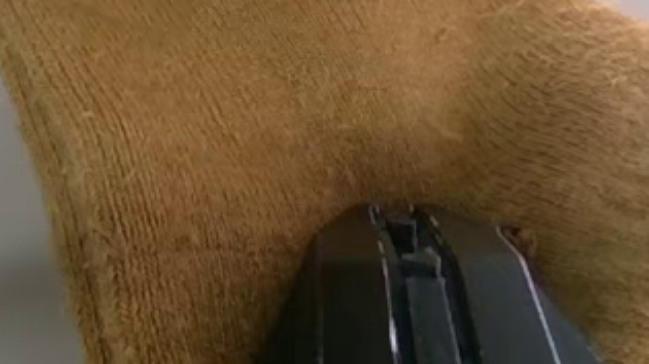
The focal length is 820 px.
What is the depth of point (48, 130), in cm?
8.5
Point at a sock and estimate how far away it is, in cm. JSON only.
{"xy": [256, 27], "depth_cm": 10.0}
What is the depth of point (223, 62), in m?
0.096
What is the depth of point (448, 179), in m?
0.098
